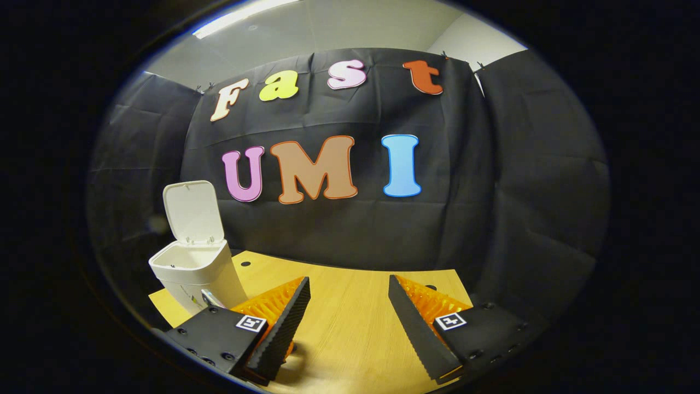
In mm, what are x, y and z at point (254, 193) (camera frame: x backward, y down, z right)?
(-782, -117, -447)

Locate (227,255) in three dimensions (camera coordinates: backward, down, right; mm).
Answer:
(-373, 117, -304)

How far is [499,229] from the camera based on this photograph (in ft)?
1.988

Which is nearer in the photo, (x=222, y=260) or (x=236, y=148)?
(x=222, y=260)

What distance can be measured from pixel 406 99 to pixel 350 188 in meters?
0.515

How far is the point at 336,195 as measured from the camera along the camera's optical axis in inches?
28.65

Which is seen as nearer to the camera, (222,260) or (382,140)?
(222,260)

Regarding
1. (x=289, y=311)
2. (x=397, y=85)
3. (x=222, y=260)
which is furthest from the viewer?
(x=397, y=85)

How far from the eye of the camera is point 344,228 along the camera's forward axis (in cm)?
75.2

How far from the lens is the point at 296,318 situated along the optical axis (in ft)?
0.330

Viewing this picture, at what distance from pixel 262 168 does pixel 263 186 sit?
0.309 ft

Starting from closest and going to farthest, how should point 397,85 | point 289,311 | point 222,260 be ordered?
point 289,311 → point 222,260 → point 397,85

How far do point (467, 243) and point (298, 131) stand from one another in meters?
0.939

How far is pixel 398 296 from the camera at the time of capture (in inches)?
4.91

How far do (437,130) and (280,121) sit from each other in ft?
2.286

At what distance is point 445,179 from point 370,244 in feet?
1.447

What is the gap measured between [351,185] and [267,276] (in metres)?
0.555

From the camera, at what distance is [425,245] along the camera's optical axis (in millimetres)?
705

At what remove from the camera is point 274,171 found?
74.2 centimetres

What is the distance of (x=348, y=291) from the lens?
0.570m

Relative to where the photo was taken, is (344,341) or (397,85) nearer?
(344,341)

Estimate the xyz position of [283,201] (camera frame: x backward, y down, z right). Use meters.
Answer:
(-0.768, -0.069, -0.287)

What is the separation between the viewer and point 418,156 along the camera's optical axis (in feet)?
2.108
